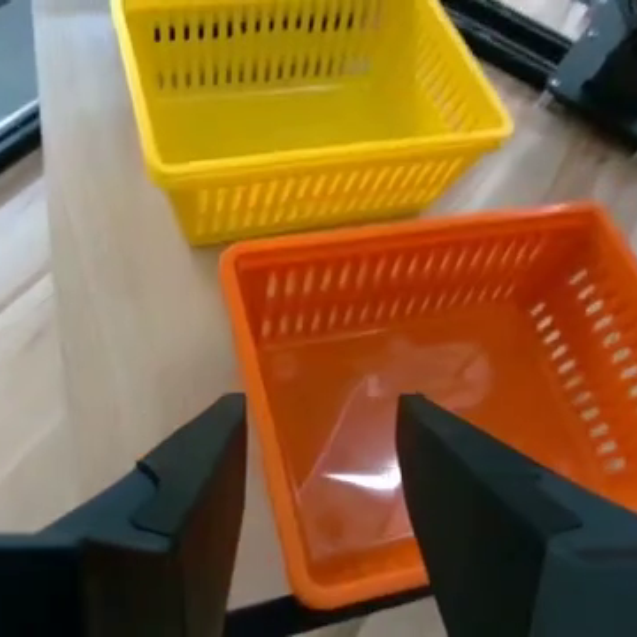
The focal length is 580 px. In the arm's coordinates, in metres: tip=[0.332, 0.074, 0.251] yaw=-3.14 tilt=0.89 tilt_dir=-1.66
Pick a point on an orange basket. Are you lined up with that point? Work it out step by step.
Orange basket: pixel (487, 390)
Spot straight below the gripper: (285, 508)
Gap right in the picture ≈ 0.100 m
Gap up in the picture ≈ 0.068 m
Picture right, in the arm's axes = (cos(yaw), sin(yaw)) = (cos(-3.14), sin(-3.14)) = (-1.000, -0.002)
Picture up, in the arm's axes = (-sin(yaw), cos(yaw)) = (0.002, -1.000)
Move = gap right × picture right + gap up × picture up = 0.100 × (-1.000, -0.002) + 0.068 × (0.002, -1.000) = (-0.100, -0.068) m
New position = tip + move = (0.332, 0.074) + (-0.100, -0.068) = (0.232, 0.006) m
Distance to move = √((-0.100)² + (-0.068)²) = 0.121 m
Lined up (within 0.02 m)? 0.121 ≥ 0.02, so no
